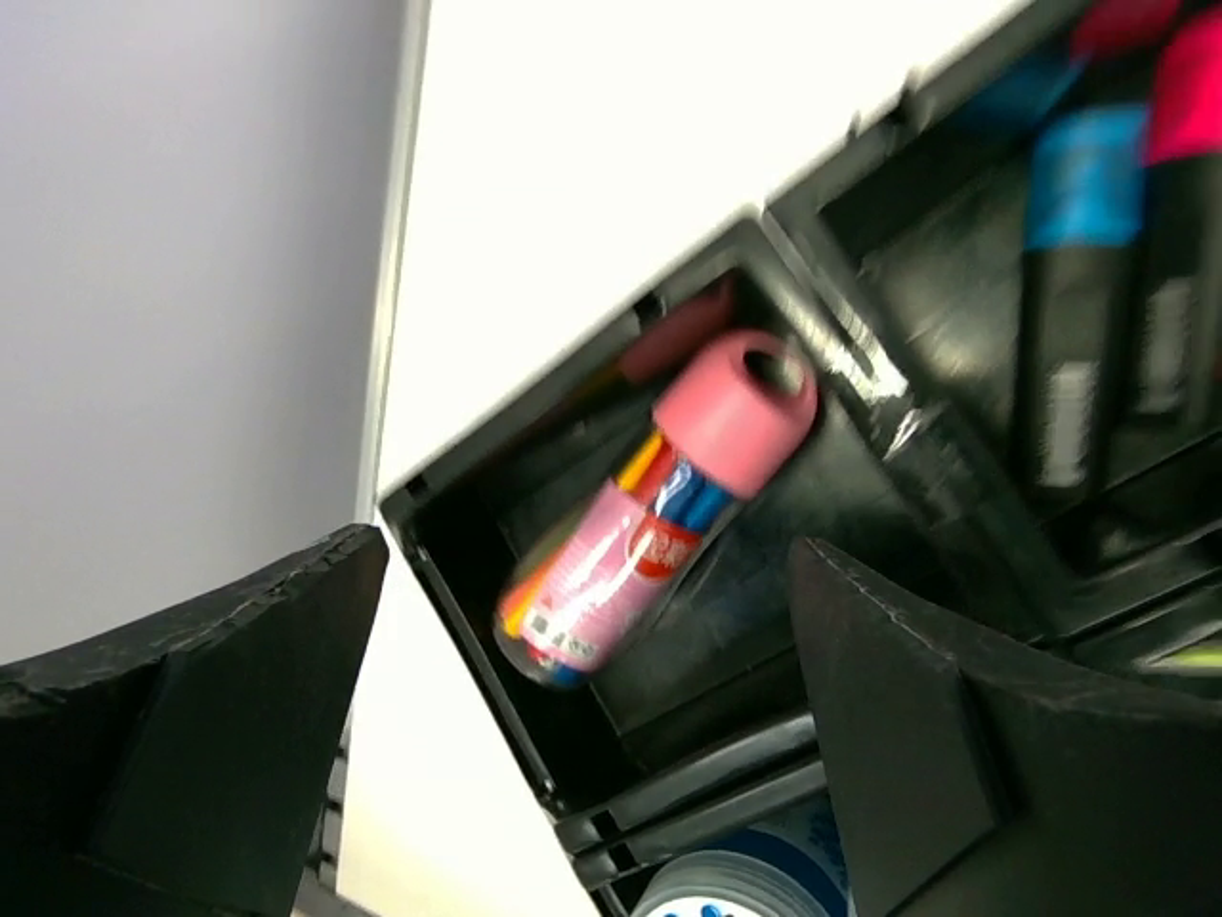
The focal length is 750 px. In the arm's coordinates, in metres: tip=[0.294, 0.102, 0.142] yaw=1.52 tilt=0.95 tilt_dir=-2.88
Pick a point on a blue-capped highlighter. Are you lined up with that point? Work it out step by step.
Blue-capped highlighter: pixel (1083, 205)
Going straight down, the gripper lands at: (708, 520)
Offset right in the picture ≈ 0.103 m
Offset up in the picture ≈ 0.089 m
Picture right, in the arm's axes = (cos(yaw), sin(yaw)) = (cos(1.52), sin(1.52)) = (0.051, 0.999)
Picture up, in the arm's axes = (-sin(yaw), cos(yaw)) = (-0.999, 0.051)
Move = offset right × picture right + offset up × picture up = 0.103 × (0.051, 0.999) + 0.089 × (-0.999, 0.051) = (-0.084, 0.107) m
Target = tip + move = (0.294, 0.102) + (-0.084, 0.107) = (0.210, 0.209) m
Distance to move = √((-0.084)² + 0.107²) = 0.136 m
Lined up (within 0.02 m)? 0.136 ≥ 0.02, so no
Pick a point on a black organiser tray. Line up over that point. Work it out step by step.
Black organiser tray: pixel (881, 262)
Going straight down, the gripper lands at: (708, 520)
Offset right in the picture ≈ 0.049 m
Offset up in the picture ≈ 0.083 m
Picture right, in the arm's axes = (cos(yaw), sin(yaw)) = (cos(1.52), sin(1.52)) = (0.051, 0.999)
Picture up, in the arm's axes = (-sin(yaw), cos(yaw)) = (-0.999, 0.051)
Move = offset right × picture right + offset up × picture up = 0.049 × (0.051, 0.999) + 0.083 × (-0.999, 0.051) = (-0.080, 0.053) m
Target = tip + move = (0.294, 0.102) + (-0.080, 0.053) = (0.214, 0.155) m
Distance to move = √((-0.080)² + 0.053²) = 0.096 m
Already lined up (within 0.02 m)? 0.096 ≥ 0.02, so no
